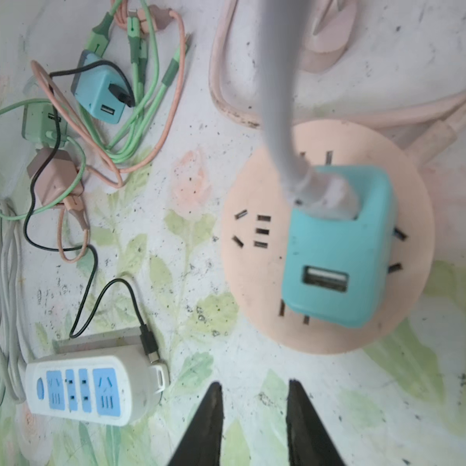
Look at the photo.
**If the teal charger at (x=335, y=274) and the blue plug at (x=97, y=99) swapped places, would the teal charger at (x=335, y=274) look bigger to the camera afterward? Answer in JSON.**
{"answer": "no"}

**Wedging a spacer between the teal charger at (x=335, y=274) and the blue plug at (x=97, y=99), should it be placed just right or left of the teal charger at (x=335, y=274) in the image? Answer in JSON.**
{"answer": "left"}

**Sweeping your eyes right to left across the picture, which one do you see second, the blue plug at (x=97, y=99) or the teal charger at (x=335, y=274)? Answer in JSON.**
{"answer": "the blue plug"}

